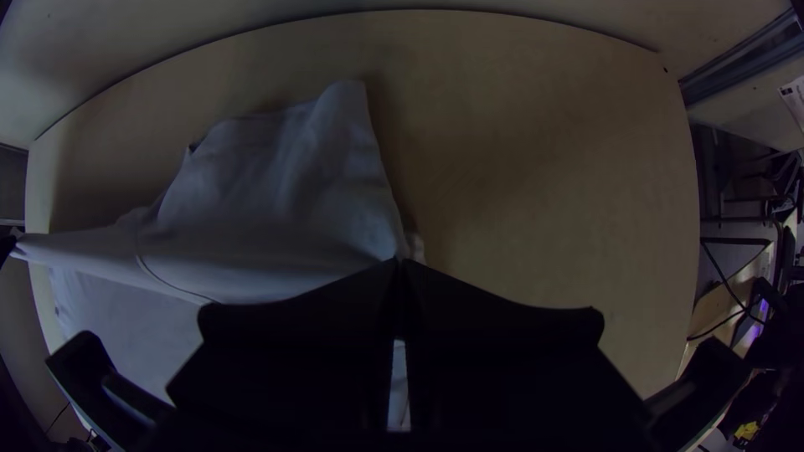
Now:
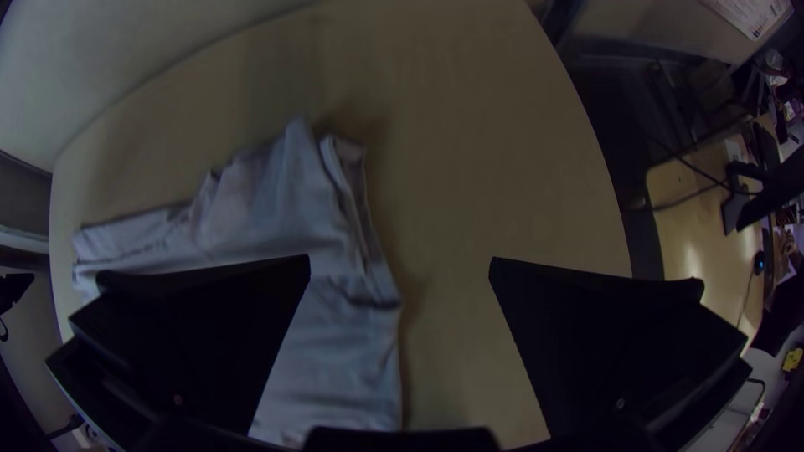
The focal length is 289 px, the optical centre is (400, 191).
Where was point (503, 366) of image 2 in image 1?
out of view
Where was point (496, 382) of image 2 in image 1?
out of view
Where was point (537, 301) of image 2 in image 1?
on the gripper
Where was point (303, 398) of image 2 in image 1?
out of view
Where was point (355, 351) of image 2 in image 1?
out of view
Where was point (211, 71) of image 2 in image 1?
[180, 112]
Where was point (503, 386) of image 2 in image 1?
out of view
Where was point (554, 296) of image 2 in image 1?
on the gripper
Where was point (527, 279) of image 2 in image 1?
on the gripper
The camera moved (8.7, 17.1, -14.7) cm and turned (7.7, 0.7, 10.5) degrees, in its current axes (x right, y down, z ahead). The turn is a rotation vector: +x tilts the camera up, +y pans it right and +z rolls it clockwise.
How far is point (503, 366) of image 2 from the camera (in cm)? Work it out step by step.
Same point in image 1: out of view, so can't triangulate
Depth by eye ≈ 24.4 cm
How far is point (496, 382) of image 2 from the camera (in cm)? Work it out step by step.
Same point in image 1: out of view, so can't triangulate
Depth by eye ≈ 24.0 cm
